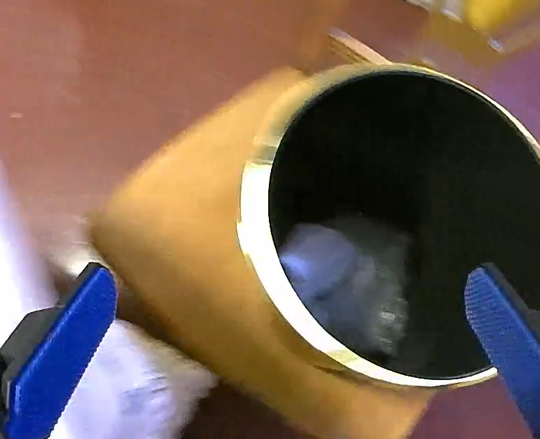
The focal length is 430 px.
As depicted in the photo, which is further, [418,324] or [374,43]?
[374,43]

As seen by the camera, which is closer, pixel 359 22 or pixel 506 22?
pixel 506 22

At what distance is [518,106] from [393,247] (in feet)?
3.213

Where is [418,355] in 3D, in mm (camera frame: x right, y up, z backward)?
(140, -136, -389)

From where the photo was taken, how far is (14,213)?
0.921 meters

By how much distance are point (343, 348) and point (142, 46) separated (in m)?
1.121

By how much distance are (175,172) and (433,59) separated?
363 mm

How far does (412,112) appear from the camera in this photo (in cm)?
35.1

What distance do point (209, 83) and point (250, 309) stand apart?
30.64 inches

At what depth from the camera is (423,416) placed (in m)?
0.835

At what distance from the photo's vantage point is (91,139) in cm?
100.7

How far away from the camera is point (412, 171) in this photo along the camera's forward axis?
0.417 m

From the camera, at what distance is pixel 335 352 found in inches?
9.07

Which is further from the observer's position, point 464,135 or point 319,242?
point 319,242

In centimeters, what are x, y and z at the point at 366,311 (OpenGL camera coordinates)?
(10.3, -10.2, -45.5)

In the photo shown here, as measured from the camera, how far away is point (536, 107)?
45.28 inches

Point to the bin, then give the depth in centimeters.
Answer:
[262,230], 25.3 centimeters

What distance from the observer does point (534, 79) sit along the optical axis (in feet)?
3.929
